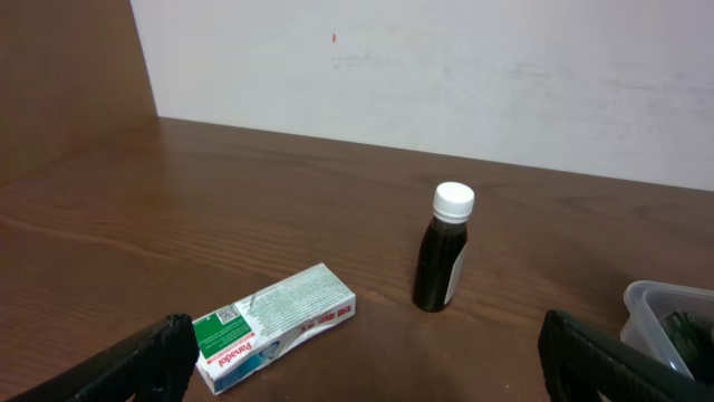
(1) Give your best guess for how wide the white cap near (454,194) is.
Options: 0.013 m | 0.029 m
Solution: 0.029 m
